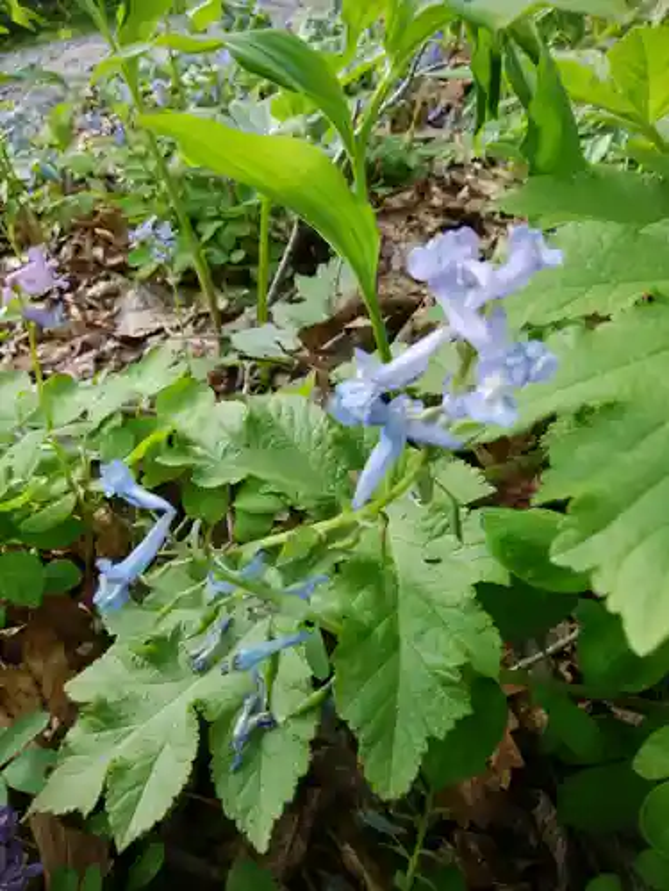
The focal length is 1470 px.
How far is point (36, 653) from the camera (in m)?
0.416
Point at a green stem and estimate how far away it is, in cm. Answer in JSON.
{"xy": [348, 515], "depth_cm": 29.9}
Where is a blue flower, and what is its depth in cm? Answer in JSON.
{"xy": [479, 275], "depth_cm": 26.3}
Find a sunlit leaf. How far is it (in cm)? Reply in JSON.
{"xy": [282, 182], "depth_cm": 31.7}
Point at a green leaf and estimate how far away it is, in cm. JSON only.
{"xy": [405, 649], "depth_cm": 30.3}
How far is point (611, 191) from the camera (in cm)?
33.2
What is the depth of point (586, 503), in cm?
26.8
